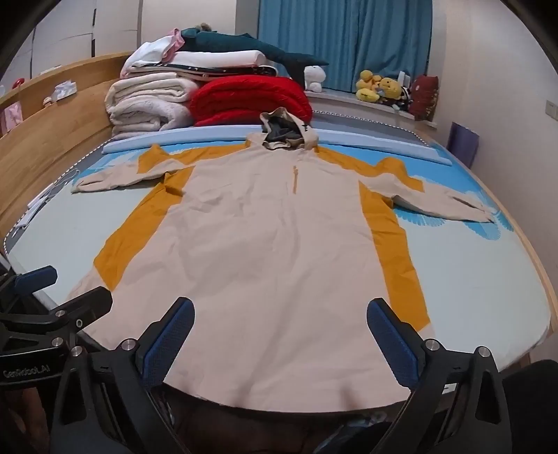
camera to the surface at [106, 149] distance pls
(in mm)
approx. 775 millimetres
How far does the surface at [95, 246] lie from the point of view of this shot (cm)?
approx. 34.6 centimetres
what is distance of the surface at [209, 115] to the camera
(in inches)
approx. 34.1 inches
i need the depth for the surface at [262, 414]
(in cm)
approx. 17.9 centimetres
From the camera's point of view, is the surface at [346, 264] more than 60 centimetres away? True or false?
false
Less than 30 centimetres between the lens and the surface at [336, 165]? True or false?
false
